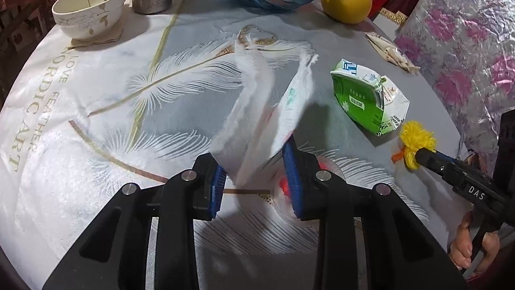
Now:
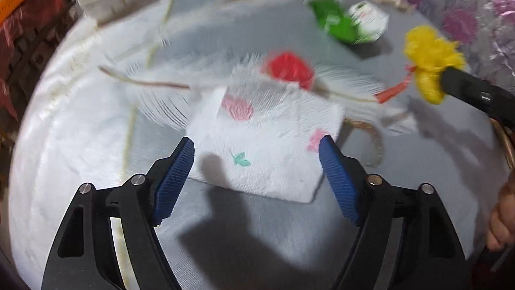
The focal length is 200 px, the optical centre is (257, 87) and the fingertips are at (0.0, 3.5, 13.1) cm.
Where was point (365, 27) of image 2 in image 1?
[387, 112]
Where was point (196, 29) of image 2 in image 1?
[195, 89]
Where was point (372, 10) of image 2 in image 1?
[394, 89]
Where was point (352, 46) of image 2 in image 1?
[372, 135]
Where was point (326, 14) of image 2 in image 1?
[349, 91]
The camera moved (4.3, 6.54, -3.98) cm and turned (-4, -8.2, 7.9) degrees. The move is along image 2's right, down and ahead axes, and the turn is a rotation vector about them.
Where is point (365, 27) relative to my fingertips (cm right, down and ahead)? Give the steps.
Match in image 1: (387, 112)
Lens distortion: too large to triangulate
Depth: about 21.8 cm
Right of the camera: about 13.6 cm
Down from the camera: about -7.5 cm
Offset = (right, down, depth) - fingertips = (13.6, -7.5, 21.8) - (0.0, 3.5, 13.1) = (13.6, -11.0, 8.7) cm
If I closed now, would that point be between the fingertips? no
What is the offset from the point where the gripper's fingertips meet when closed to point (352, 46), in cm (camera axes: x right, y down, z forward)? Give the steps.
Match in image 1: (372, 135)
Lens distortion: too large to triangulate
Depth: about 22.6 cm
Right of the camera: about 11.9 cm
Down from the camera: about -5.0 cm
Offset = (right, down, depth) - fingertips = (11.9, -5.0, 22.6) - (0.0, 3.5, 13.1) = (11.9, -8.5, 9.5) cm
If I closed now, would that point be between the fingertips? no
